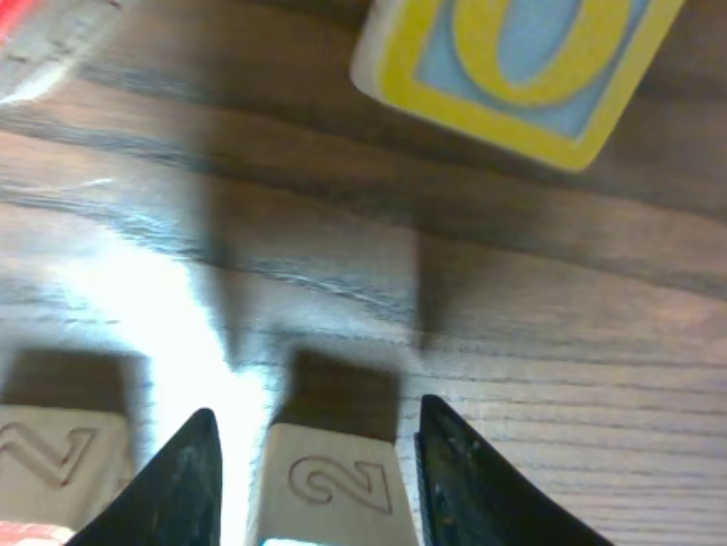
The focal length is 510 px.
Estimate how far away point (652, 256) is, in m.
0.100
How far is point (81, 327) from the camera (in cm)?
10.4
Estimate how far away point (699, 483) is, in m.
0.121
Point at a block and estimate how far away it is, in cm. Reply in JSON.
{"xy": [305, 501], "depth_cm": 8.4}
